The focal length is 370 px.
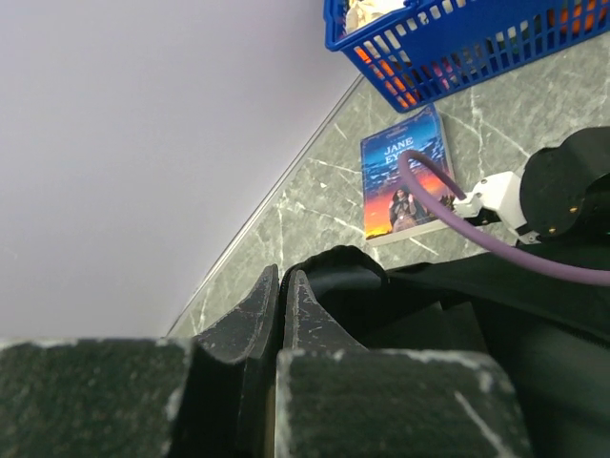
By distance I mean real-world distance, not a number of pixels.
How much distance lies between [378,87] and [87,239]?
1.884 feet

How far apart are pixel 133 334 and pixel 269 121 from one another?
1.772ft

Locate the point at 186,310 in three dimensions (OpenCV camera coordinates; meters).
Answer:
(-0.260, 0.175, 0.825)

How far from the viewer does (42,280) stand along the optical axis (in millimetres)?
647

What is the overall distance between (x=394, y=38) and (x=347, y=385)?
598 millimetres

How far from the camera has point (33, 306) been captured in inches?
25.94

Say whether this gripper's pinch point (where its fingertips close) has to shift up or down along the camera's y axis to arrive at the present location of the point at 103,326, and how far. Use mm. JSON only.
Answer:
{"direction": "down", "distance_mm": 177}

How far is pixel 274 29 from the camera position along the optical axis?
2.217 feet

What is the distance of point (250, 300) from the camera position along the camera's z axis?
0.105 metres

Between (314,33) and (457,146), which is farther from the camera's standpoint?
(314,33)

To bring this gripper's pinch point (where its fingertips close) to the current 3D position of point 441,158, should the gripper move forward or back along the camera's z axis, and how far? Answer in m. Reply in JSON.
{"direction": "forward", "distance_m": 0.409}

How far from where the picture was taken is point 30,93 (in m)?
0.521

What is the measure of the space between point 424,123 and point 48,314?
2.458ft

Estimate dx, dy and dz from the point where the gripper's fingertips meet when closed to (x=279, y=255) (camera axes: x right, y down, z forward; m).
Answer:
(-0.040, 0.028, 0.573)

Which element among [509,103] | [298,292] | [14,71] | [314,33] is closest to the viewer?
[298,292]

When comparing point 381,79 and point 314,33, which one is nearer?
point 381,79

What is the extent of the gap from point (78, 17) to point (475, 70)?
593 millimetres

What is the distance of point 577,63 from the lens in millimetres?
533

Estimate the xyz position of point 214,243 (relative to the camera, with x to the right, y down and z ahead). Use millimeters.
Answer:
(-195, 27, 819)

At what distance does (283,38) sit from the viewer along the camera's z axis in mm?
695

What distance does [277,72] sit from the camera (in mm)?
722

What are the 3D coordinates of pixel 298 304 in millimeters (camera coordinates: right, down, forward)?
(-1, 20, 101)

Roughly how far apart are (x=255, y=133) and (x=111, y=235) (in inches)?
13.26

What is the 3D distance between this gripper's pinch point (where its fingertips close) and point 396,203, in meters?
0.462

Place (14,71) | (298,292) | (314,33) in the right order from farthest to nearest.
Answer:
(314,33), (14,71), (298,292)

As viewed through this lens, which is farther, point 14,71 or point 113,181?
point 113,181

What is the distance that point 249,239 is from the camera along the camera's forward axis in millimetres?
798
